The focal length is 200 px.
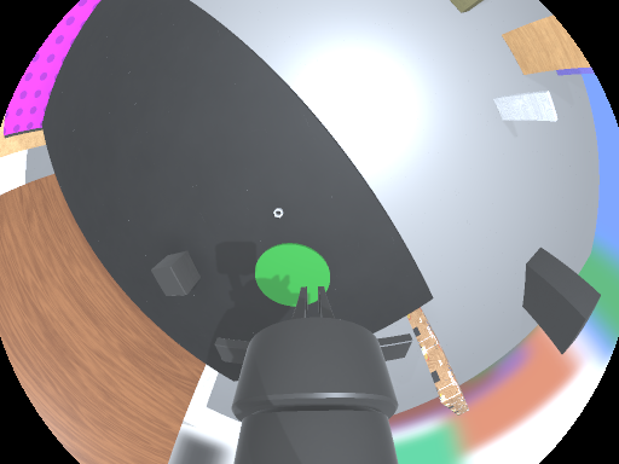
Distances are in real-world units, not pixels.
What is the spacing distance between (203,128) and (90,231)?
38.2 centimetres

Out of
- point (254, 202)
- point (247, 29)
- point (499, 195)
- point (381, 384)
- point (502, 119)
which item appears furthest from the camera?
point (499, 195)

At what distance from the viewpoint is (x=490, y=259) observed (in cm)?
123.2

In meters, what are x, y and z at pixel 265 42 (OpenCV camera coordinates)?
(-0.247, -1.058, 0.768)

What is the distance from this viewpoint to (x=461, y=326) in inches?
60.84

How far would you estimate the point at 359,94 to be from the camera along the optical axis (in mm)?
885

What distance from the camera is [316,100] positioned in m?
0.911

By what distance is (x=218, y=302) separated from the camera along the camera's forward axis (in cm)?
29.2

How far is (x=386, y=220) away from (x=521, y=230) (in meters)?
2.025

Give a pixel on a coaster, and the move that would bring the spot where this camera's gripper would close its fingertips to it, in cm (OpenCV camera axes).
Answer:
(291,273), offset (-2.5, 0.9, 11.1)

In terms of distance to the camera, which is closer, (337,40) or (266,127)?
(266,127)

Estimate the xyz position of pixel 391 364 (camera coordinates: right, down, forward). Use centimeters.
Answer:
(88.5, 143.6, 175.8)

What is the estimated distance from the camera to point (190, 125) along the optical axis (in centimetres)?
19.1

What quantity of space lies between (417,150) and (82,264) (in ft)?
5.306

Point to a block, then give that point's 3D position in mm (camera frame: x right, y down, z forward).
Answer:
(177, 274), at (-173, 56, 223)

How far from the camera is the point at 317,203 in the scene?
8.87 inches

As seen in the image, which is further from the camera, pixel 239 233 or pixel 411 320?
pixel 411 320

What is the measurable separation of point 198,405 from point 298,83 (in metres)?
2.450

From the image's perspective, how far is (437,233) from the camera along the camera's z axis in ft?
3.833
